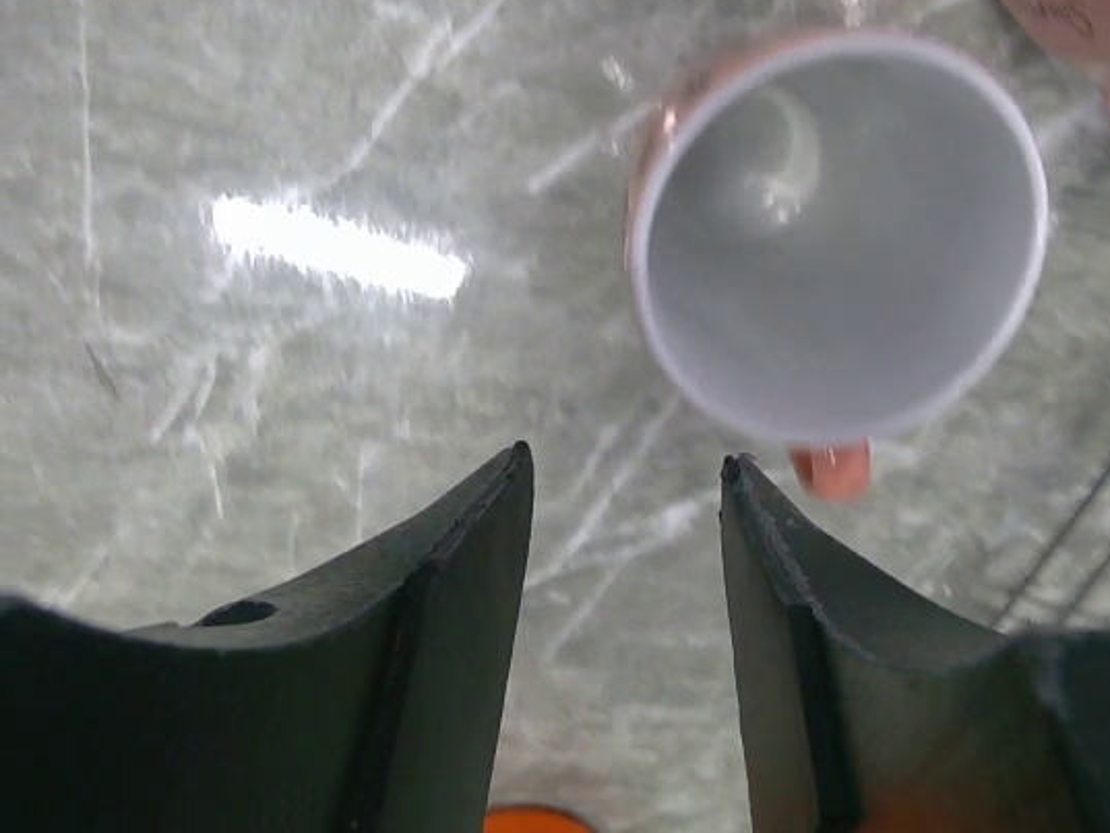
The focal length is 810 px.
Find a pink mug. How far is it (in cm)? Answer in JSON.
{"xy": [838, 224], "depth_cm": 24.9}
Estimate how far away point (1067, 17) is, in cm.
18.8
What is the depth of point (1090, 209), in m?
0.265
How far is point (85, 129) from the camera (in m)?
0.221
